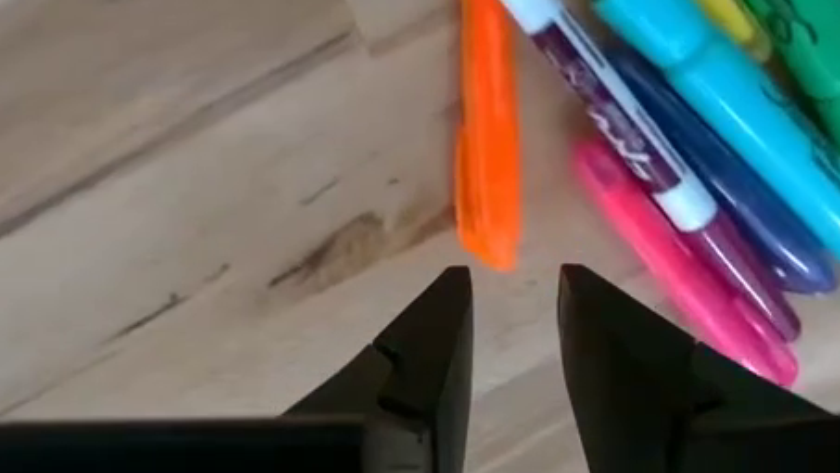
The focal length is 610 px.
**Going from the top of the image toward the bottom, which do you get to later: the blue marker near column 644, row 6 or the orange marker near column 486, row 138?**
the orange marker

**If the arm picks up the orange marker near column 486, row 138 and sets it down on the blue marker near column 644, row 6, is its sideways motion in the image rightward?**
yes

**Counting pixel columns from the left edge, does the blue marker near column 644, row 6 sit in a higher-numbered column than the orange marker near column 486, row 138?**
yes

